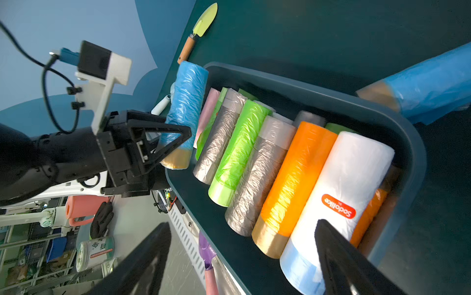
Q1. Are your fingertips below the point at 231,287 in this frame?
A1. No.

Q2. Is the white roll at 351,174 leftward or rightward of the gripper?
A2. Right.

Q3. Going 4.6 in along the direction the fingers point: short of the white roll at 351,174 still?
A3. No.

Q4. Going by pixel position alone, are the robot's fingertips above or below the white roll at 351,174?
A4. Below.

